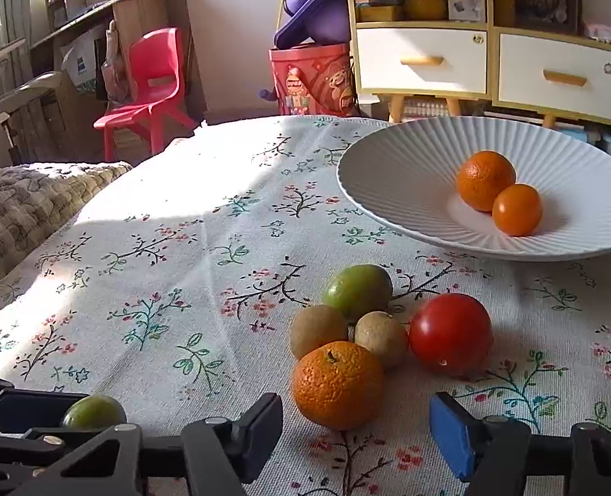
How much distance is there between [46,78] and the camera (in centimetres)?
133.6

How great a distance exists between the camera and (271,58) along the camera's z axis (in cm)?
123.2

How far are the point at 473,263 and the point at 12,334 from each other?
0.310m

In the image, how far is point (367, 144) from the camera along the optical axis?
0.300 meters

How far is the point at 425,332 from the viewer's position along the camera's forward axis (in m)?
0.163

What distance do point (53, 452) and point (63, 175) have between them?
390 mm

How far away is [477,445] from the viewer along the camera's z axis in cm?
8.0

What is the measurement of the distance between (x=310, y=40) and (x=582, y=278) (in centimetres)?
127.6

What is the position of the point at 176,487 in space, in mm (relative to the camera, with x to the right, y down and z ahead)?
(-52, 88, 132)

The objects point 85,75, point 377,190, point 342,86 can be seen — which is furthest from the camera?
point 85,75

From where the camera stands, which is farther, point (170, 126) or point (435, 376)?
point (170, 126)

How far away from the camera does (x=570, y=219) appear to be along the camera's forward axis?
227 mm

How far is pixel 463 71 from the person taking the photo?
3.284 ft

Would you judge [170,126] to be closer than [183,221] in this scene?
No

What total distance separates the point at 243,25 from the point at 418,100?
2.589ft

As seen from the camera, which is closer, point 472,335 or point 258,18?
point 472,335

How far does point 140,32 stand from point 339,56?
34.17 inches

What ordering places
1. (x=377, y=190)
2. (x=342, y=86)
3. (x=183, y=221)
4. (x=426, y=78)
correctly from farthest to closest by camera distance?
(x=342, y=86) → (x=426, y=78) → (x=183, y=221) → (x=377, y=190)

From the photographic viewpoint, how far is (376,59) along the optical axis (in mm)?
1084

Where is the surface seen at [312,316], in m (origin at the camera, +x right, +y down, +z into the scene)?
(0.003, 0.031, 0.183)

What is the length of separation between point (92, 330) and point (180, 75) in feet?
4.276

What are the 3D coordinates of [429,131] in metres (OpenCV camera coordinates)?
(0.099, -0.098, 0.322)

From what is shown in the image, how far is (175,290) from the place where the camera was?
24.2cm
